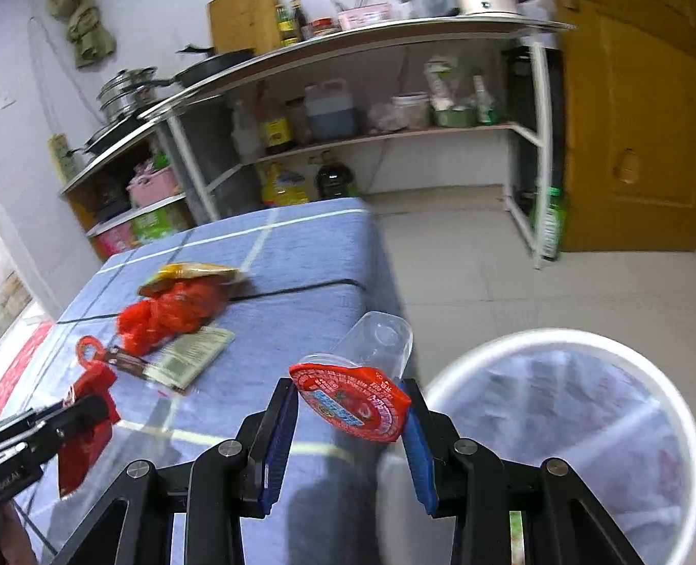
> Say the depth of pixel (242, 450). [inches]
2.8 inches from the camera.
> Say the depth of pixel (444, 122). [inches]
35.3 inches from the camera.
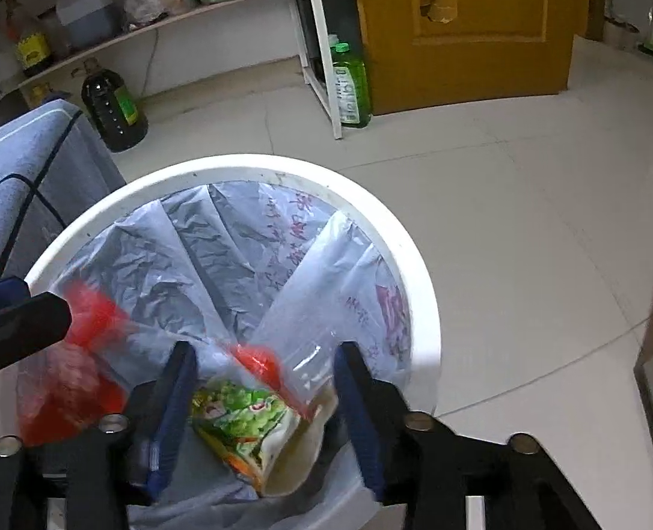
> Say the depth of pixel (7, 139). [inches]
12.3 inches from the camera.
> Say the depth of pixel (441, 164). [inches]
33.3 inches from the camera.
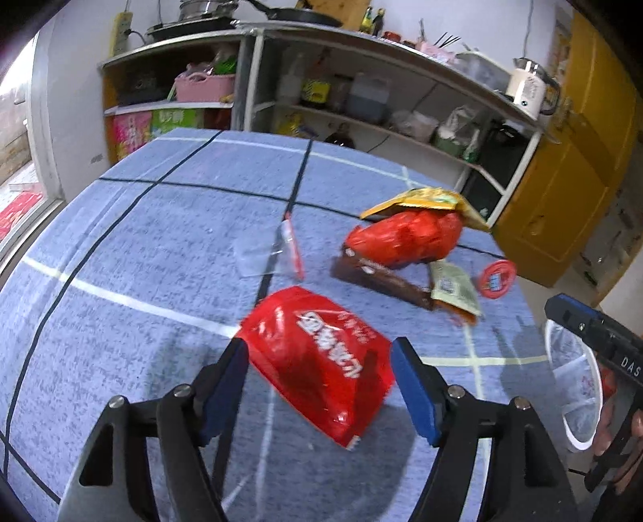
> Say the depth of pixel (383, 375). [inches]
5.3 inches from the camera.
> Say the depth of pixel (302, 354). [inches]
5.0 inches from the camera.
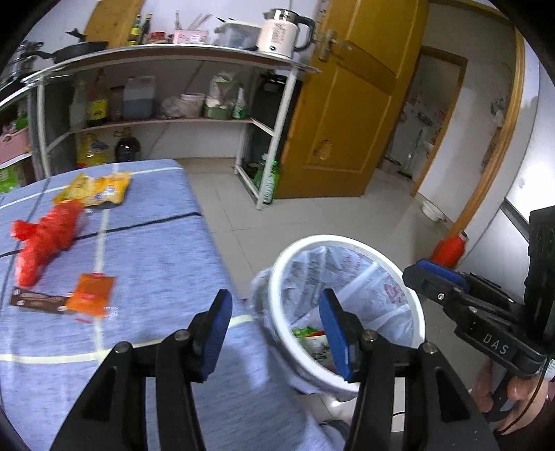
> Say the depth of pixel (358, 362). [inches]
2.6 inches from the camera.
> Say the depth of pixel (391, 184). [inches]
86.4 inches from the camera.
